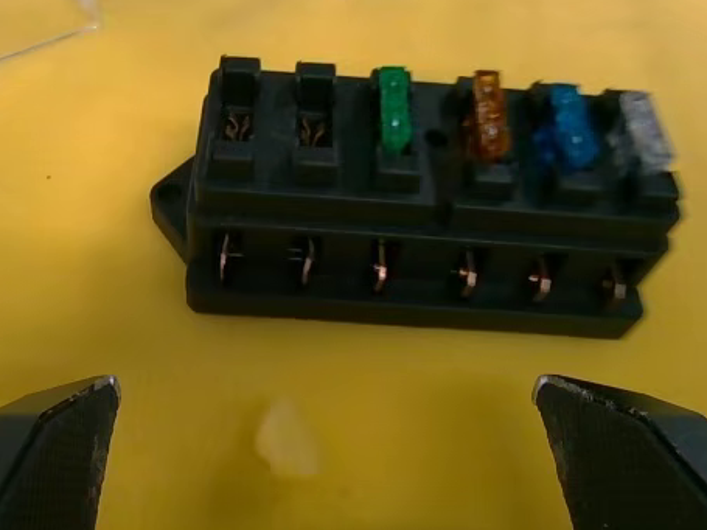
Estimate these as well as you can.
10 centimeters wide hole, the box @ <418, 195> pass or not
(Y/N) Y
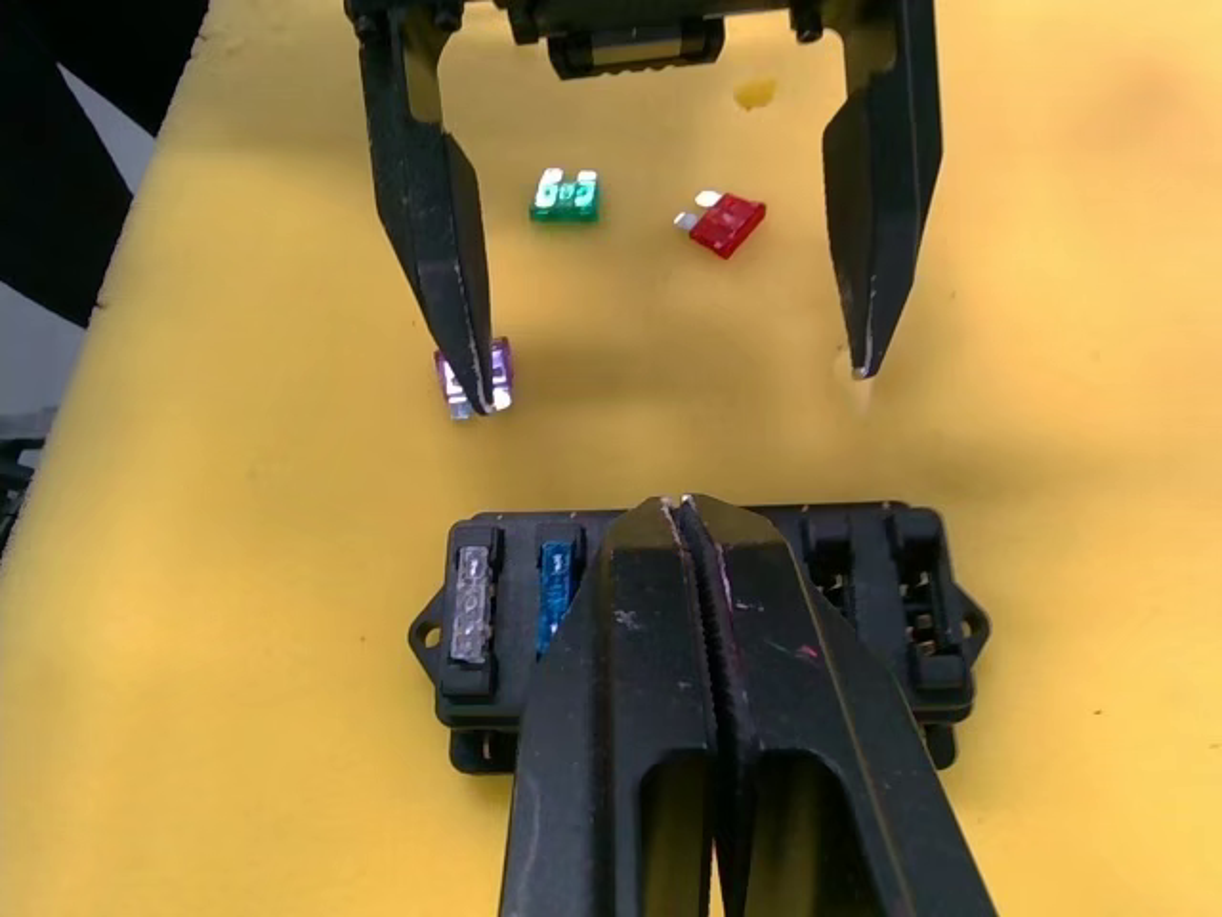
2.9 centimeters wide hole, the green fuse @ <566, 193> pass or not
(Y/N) Y
